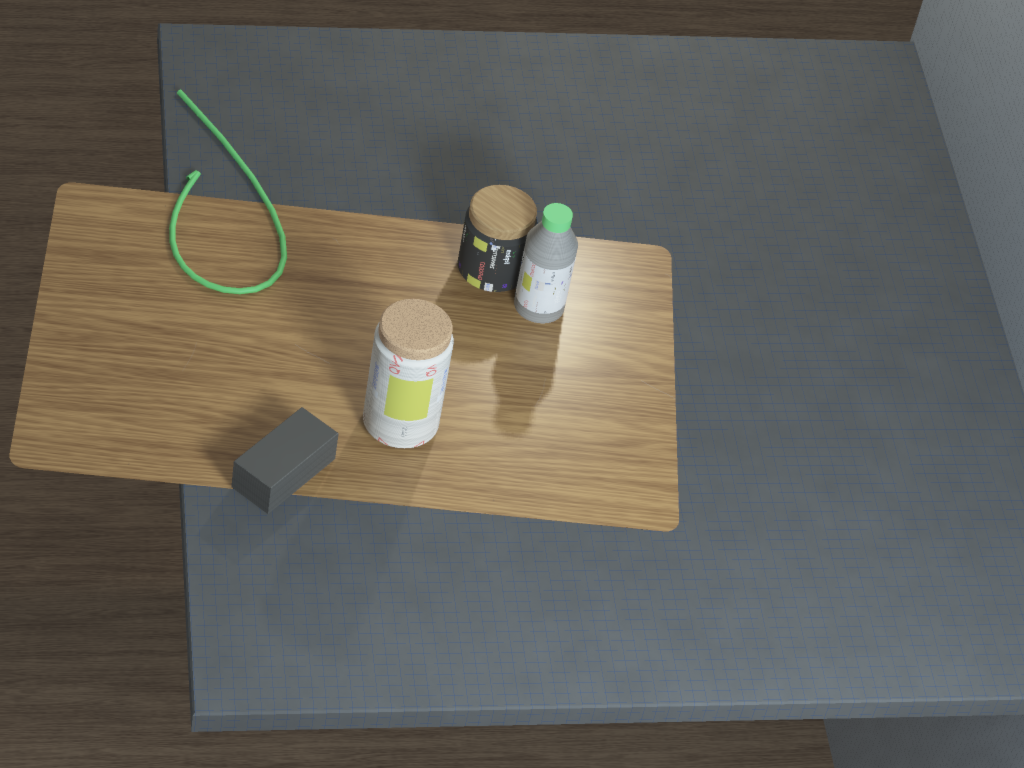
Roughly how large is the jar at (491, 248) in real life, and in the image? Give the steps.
True size ≈ 11.1 cm
Opposite edges: (479, 287), (511, 186)
Size in pixels = sqrt((511 - 479)^2 + (287 - 186)^2) = 106 px
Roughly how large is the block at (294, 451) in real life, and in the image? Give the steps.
True size ≈ 10.9 cm
Opposite edges: (242, 494), (327, 425)
Size in pixels = sqrt((327 - 242)^2 + (494 - 425)^2) = 109 px
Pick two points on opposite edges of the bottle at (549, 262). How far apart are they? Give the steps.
True size ≈ 5.3 cm
Opposite edges: (522, 257), (572, 268)
Size in pixels = sqrt((572 - 522)^2 + (268 - 257)^2) = 51 px
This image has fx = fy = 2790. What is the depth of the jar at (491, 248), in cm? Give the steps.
Distance = focal length * true size / size in pixels = 2790 * 11.1 / 106 = 292.2 cm
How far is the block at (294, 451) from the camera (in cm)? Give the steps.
Distance = focal length * true size / size in pixels = 2790 * 10.9 / 109 = 279.0 cm
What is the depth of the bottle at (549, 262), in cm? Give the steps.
Distance = focal length * true size / size in pixels = 2790 * 5.3 / 51 = 289.9 cm
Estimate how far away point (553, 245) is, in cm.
284.7
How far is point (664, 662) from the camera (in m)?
2.65
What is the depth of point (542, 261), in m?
2.86
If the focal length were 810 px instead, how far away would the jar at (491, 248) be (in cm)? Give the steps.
Distance = focal length * true size / size in pixels = 810 * 11.1 / 106 = 84.8 cm
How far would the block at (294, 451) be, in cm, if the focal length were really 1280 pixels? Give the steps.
Distance = focal length * true size / size in pixels = 1280 * 10.9 / 109 = 128.0 cm
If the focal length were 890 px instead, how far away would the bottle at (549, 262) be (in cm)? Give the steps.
Distance = focal length * true size / size in pixels = 890 * 5.3 / 51 = 92.5 cm
